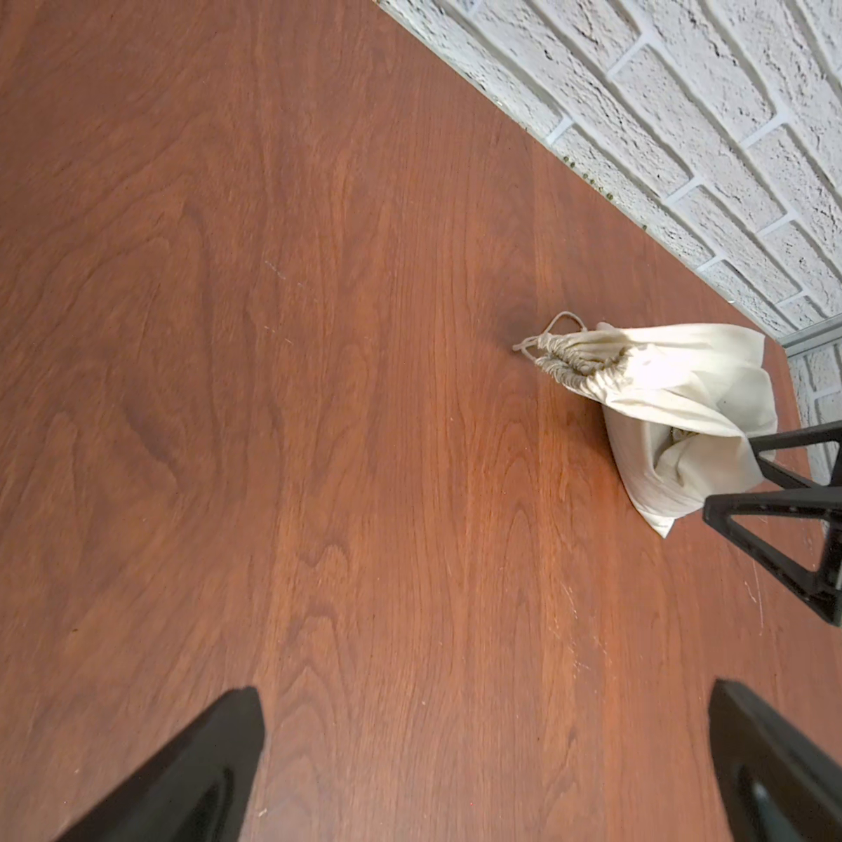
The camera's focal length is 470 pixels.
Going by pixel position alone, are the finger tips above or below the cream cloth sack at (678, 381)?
below
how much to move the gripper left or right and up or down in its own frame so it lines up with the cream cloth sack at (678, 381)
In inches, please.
5.4 to the right, 1.3 down
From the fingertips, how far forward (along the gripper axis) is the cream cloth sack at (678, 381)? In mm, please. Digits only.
258
